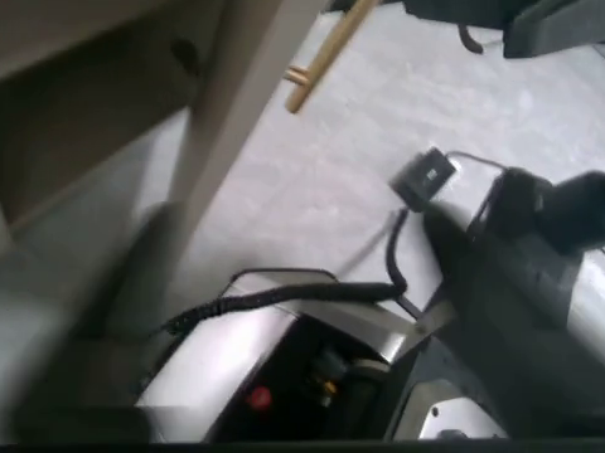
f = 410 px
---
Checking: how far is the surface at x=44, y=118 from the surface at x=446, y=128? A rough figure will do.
928 mm.
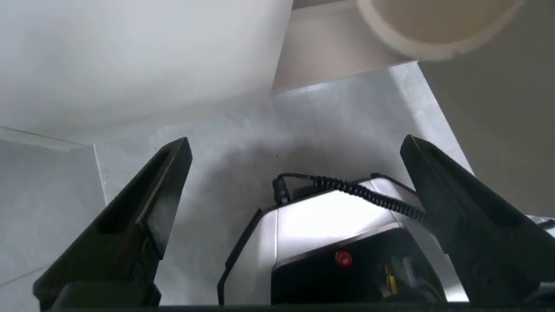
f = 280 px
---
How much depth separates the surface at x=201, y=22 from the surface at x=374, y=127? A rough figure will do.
471 mm.
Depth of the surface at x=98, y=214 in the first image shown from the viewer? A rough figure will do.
711 mm.
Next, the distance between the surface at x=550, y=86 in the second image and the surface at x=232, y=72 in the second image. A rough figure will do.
455 mm.
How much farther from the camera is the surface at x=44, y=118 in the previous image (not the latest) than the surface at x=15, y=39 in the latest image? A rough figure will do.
295 mm.
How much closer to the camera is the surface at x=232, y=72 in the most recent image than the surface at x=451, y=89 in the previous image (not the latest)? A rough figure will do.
729 mm.
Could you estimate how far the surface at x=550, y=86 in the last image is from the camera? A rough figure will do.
394 mm.
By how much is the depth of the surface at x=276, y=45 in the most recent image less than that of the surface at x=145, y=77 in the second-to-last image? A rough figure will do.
264 mm.
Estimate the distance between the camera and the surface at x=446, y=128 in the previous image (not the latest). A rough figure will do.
1103 mm.
